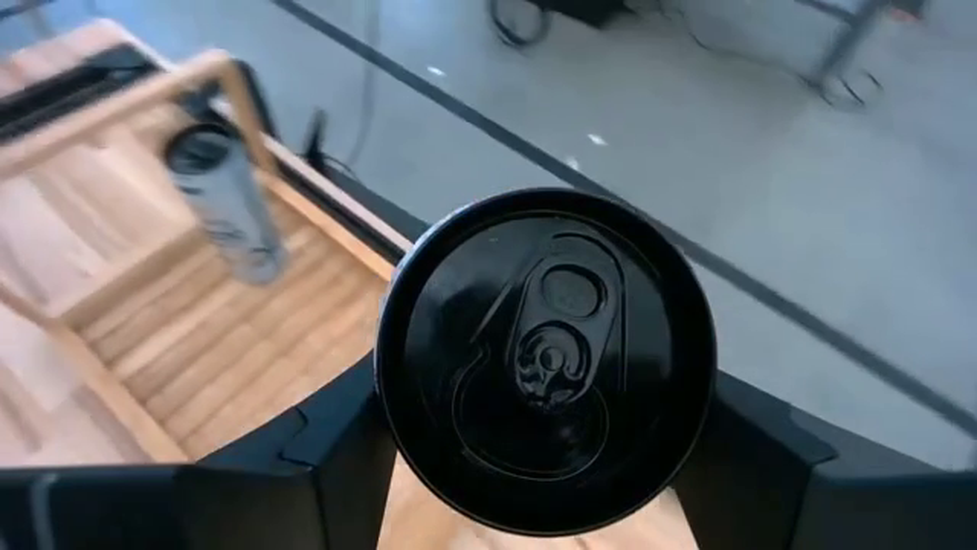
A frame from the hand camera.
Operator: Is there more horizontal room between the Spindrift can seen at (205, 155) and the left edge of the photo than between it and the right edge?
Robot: No
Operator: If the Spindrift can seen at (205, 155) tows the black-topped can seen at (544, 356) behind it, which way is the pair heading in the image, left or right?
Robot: Left
